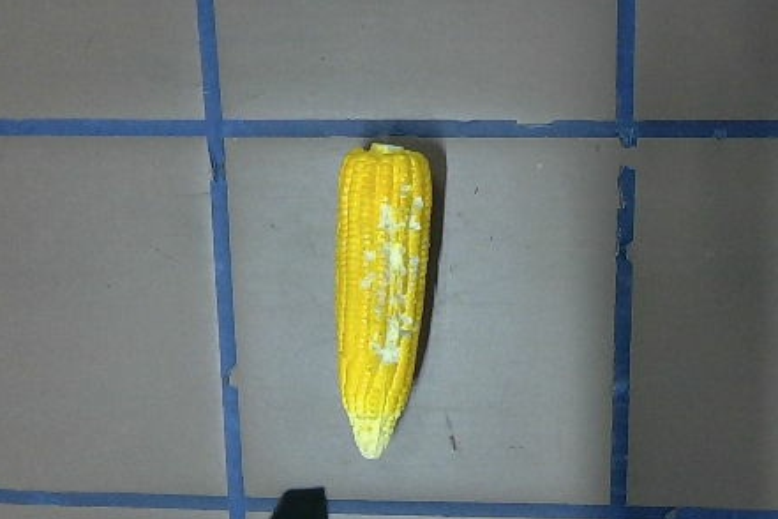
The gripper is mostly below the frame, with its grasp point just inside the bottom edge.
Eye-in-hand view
The corn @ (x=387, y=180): how do the jaws need to move on all three axes to get there?
left by 7.7 cm; up by 4.4 cm; forward by 28.3 cm
